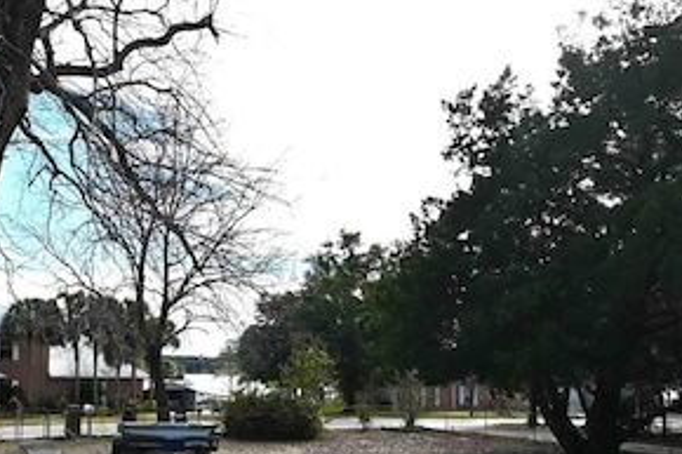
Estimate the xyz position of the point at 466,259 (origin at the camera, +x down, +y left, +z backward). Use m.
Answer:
(0.74, -2.60, -18.30)

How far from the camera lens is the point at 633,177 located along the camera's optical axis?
17.6 m

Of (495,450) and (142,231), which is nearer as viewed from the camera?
(142,231)

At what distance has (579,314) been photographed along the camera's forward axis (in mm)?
15821

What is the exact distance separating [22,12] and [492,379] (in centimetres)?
1210

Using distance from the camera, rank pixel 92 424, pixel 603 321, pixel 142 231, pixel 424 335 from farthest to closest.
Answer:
pixel 92 424 → pixel 424 335 → pixel 603 321 → pixel 142 231

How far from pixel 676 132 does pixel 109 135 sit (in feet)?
38.7

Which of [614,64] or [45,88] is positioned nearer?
[45,88]

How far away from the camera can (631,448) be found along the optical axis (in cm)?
2365

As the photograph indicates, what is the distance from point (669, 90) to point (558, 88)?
2265 millimetres

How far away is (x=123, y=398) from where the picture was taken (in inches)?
1722

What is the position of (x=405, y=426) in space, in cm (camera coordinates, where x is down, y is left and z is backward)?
(712, -223, -2970)

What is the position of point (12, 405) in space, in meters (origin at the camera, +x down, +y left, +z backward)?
(8.98, 16.54, -39.88)

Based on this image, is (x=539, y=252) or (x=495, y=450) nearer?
(x=539, y=252)

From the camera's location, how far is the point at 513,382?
16.9 meters

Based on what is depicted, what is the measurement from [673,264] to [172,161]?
31.1 ft

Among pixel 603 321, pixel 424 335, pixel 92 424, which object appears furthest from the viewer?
pixel 92 424

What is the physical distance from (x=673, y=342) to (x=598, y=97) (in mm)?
5060

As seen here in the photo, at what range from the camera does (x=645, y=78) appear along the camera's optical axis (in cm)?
1736

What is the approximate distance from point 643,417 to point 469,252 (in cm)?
555

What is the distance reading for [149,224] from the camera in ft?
30.3

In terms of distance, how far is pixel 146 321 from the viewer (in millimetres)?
28569

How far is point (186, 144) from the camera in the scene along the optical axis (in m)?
8.45
